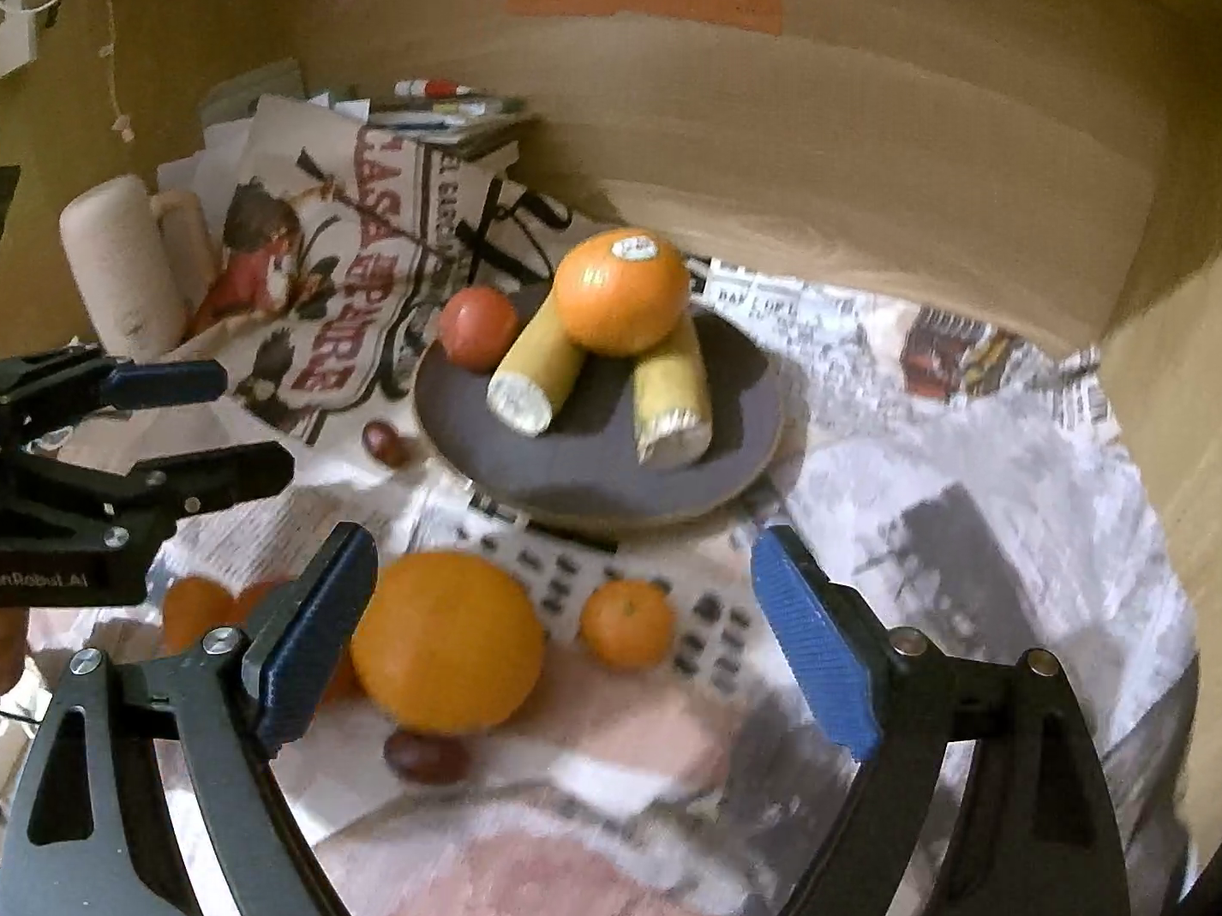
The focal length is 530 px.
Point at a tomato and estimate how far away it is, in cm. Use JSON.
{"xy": [479, 329], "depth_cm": 27.8}
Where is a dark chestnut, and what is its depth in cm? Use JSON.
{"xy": [428, 757], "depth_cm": 13.3}
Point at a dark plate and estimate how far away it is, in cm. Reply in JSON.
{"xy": [603, 462], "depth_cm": 24.7}
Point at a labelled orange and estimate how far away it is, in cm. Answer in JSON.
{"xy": [622, 290], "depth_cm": 23.2}
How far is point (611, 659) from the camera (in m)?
0.16
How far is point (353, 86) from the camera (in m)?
0.43
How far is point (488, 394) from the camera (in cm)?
26.1
